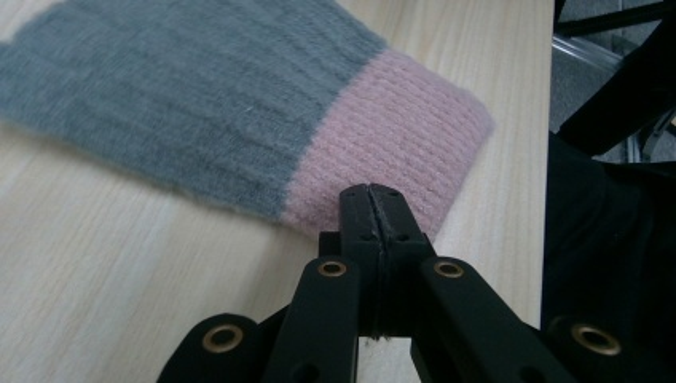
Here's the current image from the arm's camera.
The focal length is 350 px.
viewer distance to the pink cuff at x=388, y=147 (cm) ... 14
